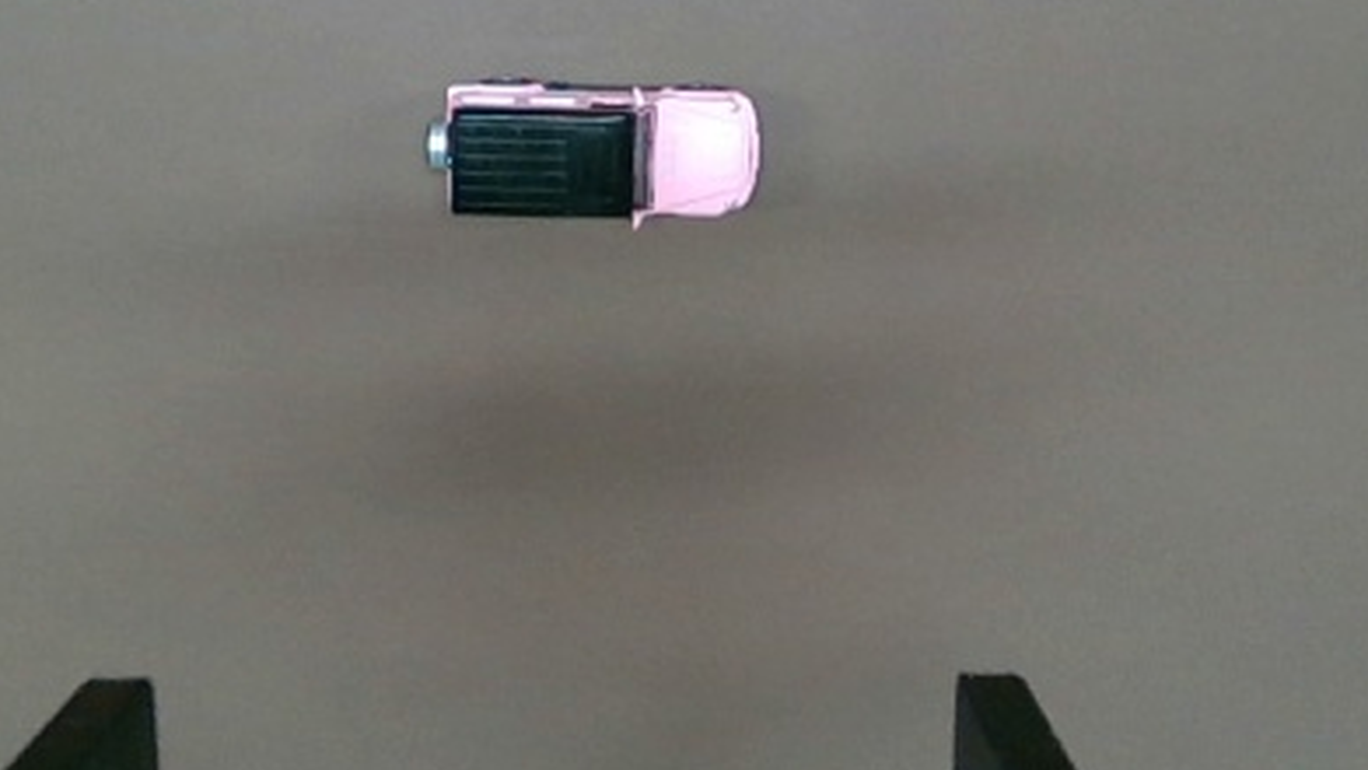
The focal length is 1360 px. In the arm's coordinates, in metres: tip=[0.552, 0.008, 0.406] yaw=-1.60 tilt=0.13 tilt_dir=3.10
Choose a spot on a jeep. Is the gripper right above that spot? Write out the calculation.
Jeep: pixel (600, 155)
Where the gripper would land: (617, 144)
Error right in the picture ≈ -0.007 m
Error up in the picture ≈ -0.004 m
Picture right, in the arm's axes = (cos(yaw), sin(yaw)) = (cos(-1.60), sin(-1.60)) = (-0.029, -1.000)
Picture up, in the arm's axes = (-sin(yaw), cos(yaw)) = (1.000, -0.029)
Move = error right × picture right + error up × picture up = -0.007 × (-0.029, -1.000) + (-0.004) × (1.000, -0.029) = (-0.004, 0.007) m
Target = tip + move = (0.552, 0.008) + (-0.004, 0.007) = (0.548, 0.015) m
Distance to move = √((-0.004)² + 0.007²) = 0.008 m
Lined up (within 0.02 m)? 0.008 < 0.02, so yes
